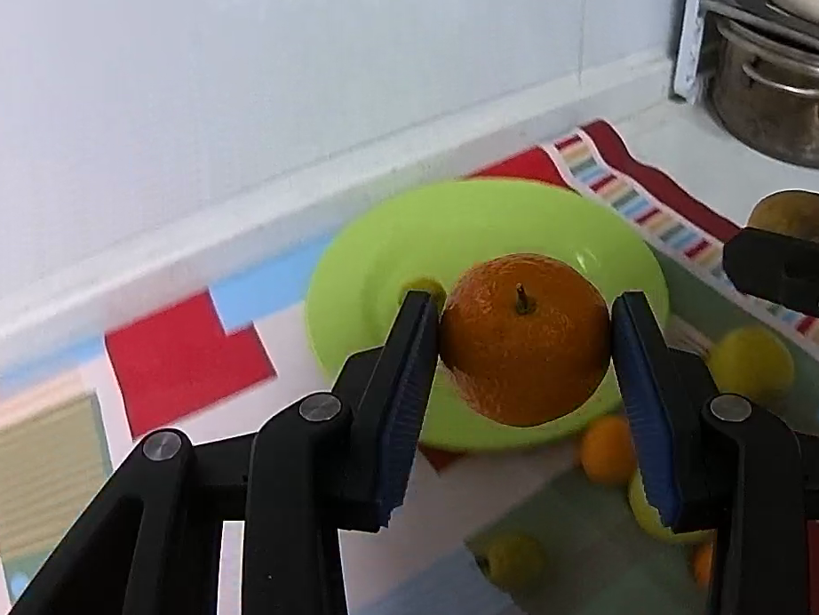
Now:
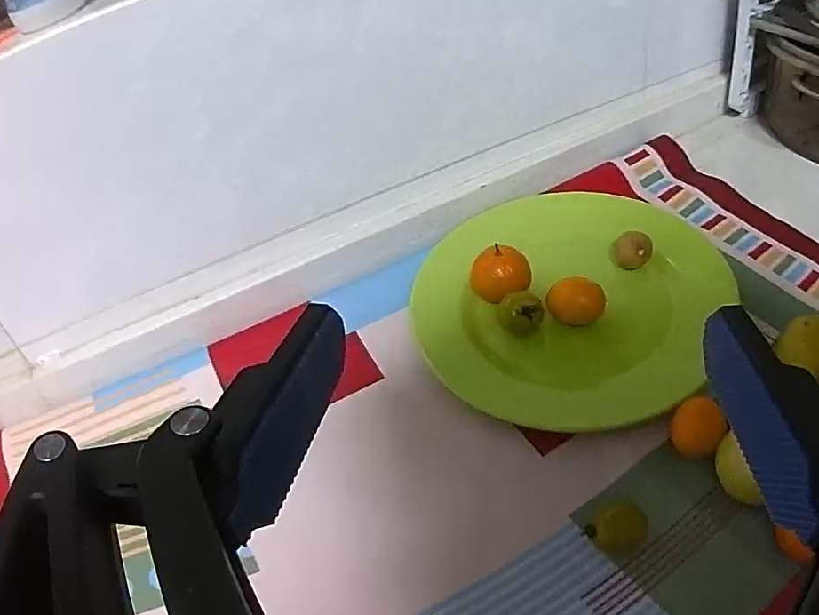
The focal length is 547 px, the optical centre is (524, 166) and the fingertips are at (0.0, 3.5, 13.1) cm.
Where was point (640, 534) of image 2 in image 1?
[540, 568]
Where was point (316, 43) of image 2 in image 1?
[216, 10]
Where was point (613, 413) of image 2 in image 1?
[516, 429]
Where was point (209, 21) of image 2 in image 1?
out of view
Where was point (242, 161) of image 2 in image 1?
[139, 136]
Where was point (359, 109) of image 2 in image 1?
[261, 83]
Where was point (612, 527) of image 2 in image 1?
[509, 559]
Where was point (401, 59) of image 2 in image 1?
[312, 28]
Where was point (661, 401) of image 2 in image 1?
[571, 418]
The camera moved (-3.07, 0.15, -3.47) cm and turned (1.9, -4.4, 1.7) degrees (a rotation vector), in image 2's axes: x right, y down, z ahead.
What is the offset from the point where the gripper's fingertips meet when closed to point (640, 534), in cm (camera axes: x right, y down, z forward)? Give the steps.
In image 1: (540, 568)
Lens distortion: too large to triangulate
Depth ≈ 21.5 cm
Right of the camera ≈ 5.6 cm
Down from the camera ≈ 17.7 cm
Offset = (right, down, depth) - fingertips = (5.6, 17.7, 21.5) - (0.0, 3.5, 13.1) = (5.6, 14.2, 8.4) cm
If I closed now, would that point be between the fingertips? no
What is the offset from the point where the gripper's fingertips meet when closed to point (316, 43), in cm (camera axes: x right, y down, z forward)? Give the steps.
In image 1: (216, 10)
Lens distortion: too large to triangulate
Depth ≈ 32.2 cm
Right of the camera ≈ -13.1 cm
Down from the camera ≈ -7.8 cm
Offset = (right, down, depth) - fingertips = (-13.1, -7.8, 32.2) - (0.0, 3.5, 13.1) = (-13.1, -11.3, 19.1) cm
If I closed now, would that point be between the fingertips? no
